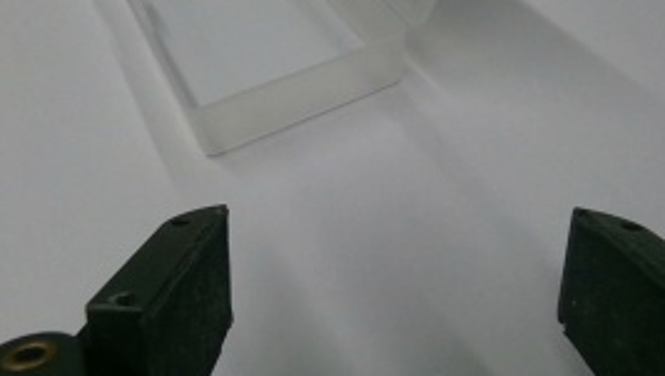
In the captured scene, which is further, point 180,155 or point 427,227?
point 180,155

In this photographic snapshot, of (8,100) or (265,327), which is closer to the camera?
(265,327)

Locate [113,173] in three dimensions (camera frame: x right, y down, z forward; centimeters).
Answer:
(-6.4, -0.4, 16.0)

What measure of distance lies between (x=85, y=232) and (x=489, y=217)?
0.109 metres

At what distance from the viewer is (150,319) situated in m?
0.065

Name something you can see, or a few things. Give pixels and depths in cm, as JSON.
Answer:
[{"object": "box", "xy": [297, 90], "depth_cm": 15.9}]

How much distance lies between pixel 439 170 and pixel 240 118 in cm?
5.9

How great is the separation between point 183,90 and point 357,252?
8.2cm

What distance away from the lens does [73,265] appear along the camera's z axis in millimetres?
142

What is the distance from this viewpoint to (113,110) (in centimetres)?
17.7

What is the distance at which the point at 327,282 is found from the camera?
0.134 metres

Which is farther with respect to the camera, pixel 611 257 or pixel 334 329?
pixel 334 329

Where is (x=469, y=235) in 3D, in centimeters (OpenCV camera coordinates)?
(3.6, 1.2, 14.0)

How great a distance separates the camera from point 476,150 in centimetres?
15.7

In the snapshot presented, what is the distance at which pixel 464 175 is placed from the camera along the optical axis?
15.2 centimetres

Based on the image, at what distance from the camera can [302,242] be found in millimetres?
142

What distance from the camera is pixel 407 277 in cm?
13.3
